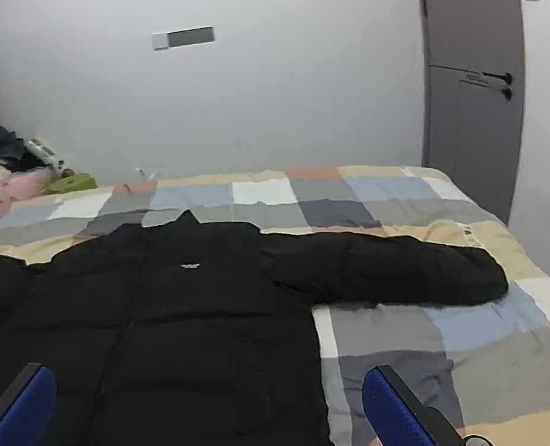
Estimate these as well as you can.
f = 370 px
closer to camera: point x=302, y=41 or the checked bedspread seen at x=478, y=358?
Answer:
The nearer one is the checked bedspread seen at x=478, y=358.
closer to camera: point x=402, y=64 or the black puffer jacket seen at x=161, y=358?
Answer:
The nearer one is the black puffer jacket seen at x=161, y=358.
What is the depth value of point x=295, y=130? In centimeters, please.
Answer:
Roughly 213.7cm from the viewpoint.
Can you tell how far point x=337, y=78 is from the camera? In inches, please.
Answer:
I'd say 79.8in.
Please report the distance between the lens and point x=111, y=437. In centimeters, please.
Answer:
Around 33.8cm.
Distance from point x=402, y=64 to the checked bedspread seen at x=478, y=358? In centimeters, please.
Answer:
That's roughly 196.2cm.
